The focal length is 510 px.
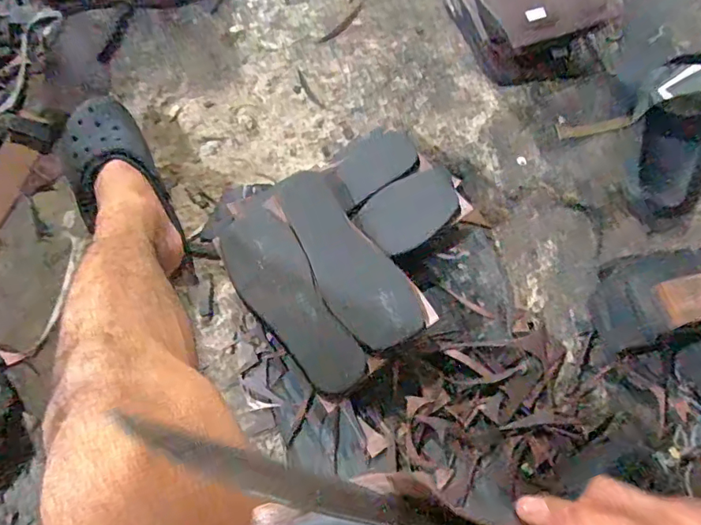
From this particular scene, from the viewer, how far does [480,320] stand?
61.3 cm

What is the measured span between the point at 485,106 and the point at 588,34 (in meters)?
0.195

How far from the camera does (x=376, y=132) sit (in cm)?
69.9

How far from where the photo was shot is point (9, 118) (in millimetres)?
755

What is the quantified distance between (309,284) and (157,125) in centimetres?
32.3

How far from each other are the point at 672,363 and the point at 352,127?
49.4 cm

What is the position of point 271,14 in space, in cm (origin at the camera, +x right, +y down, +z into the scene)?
(-11.8, -37.0, 76.0)

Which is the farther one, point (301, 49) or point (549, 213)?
point (301, 49)

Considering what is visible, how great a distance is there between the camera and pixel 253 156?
0.704 meters

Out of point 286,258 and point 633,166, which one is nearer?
point 286,258

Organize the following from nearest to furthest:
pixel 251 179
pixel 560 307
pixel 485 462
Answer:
pixel 485 462
pixel 560 307
pixel 251 179

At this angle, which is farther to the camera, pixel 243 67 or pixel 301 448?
pixel 243 67

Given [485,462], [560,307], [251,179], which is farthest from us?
[251,179]

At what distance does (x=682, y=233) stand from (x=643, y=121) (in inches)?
6.13

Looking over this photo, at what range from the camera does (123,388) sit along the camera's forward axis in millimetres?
244

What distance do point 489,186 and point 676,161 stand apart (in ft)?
0.782

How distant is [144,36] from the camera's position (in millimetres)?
744

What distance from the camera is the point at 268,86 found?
73.0cm

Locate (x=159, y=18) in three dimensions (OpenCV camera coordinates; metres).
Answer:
(-0.283, -0.362, 0.755)

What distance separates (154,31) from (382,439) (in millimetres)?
652

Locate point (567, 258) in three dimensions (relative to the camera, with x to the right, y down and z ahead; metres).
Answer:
(0.276, -0.005, 0.646)

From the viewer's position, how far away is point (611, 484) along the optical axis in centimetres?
26.6

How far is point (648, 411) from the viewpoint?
581 millimetres
